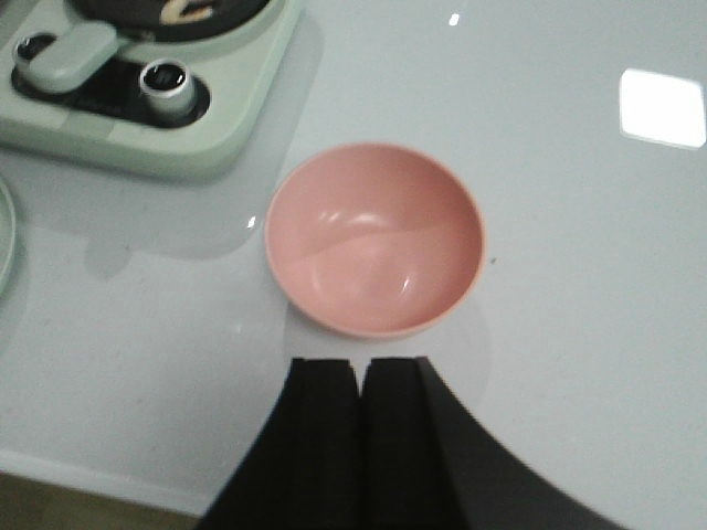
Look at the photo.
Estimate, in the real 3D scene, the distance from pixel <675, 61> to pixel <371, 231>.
About 34.4 cm.
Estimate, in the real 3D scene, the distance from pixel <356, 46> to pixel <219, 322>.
About 27.9 cm.
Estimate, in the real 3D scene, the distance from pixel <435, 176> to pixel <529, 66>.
About 20.3 cm.
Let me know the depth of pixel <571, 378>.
About 34.1 cm.
